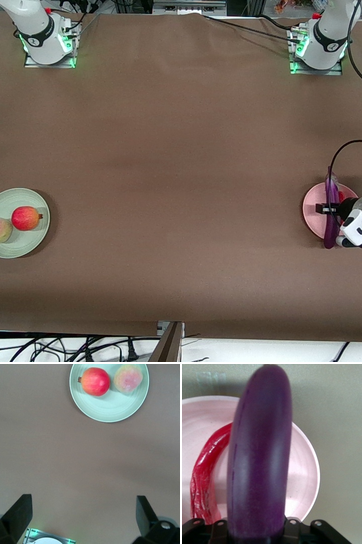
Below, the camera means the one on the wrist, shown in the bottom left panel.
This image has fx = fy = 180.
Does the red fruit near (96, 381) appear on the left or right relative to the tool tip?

right

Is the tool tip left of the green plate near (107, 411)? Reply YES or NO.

YES

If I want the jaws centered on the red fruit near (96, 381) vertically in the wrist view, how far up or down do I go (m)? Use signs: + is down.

-0.161

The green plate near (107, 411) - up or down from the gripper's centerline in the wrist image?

up

